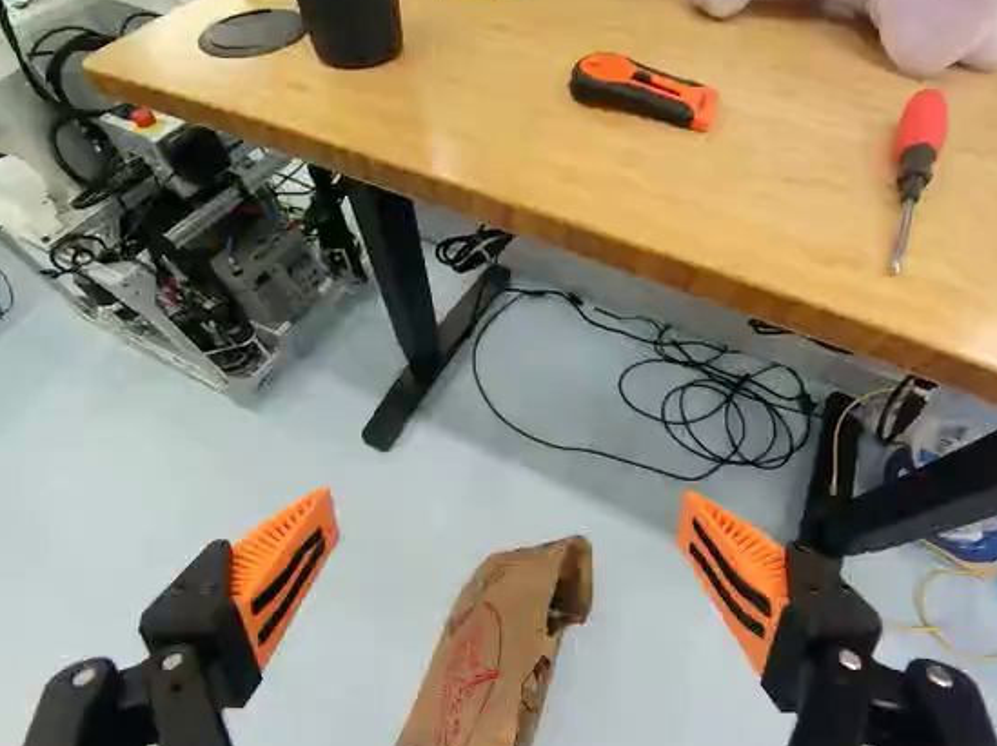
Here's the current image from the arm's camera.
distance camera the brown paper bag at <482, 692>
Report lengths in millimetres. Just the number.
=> 522
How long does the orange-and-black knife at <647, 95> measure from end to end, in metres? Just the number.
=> 0.103
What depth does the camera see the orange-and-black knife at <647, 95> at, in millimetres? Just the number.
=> 288
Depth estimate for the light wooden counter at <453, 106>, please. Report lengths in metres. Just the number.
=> 0.300
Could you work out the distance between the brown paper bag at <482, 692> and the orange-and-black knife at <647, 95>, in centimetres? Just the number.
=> 61.5
